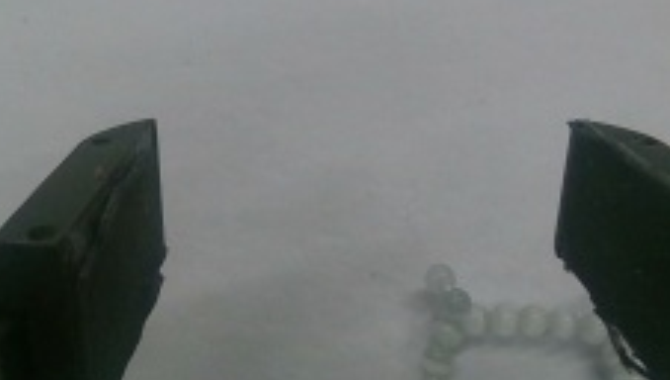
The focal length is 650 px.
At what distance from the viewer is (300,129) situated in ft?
0.50

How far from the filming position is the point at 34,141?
0.15 metres

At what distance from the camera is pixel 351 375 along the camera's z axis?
12.8 cm

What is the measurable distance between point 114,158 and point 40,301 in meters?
0.02

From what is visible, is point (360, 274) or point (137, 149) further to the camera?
point (360, 274)

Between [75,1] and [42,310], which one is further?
[75,1]

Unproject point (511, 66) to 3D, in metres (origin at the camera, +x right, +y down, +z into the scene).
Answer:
(0.045, -0.032, 0.166)

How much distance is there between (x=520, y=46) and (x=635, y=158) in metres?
0.09

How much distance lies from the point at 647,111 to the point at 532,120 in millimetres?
29

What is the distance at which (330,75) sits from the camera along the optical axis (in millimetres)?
160

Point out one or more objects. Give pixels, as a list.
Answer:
- bead string (496, 378)

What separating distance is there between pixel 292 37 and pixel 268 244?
0.06 metres

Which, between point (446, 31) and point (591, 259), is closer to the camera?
point (591, 259)

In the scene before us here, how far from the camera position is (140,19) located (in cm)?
16.6

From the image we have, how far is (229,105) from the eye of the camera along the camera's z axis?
0.15 metres

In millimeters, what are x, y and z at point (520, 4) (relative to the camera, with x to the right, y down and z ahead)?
(50, -50, 175)

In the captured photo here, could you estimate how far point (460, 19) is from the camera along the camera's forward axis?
172mm

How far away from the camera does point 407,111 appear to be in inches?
6.19
